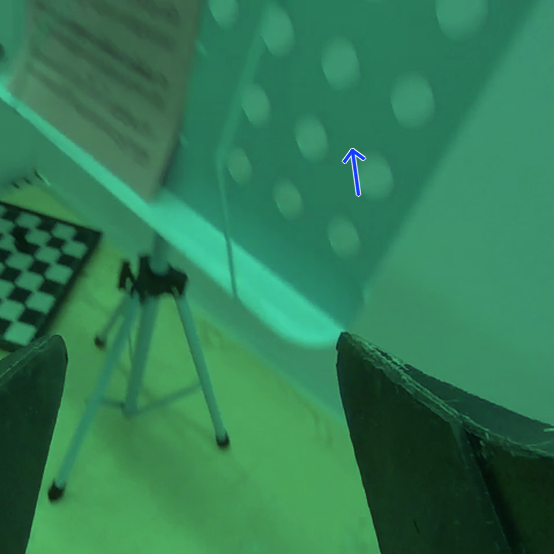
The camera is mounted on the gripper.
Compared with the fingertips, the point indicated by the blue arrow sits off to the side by 8.2 centimeters to the right.
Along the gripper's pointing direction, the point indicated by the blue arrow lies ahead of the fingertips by 15.5 centimeters.
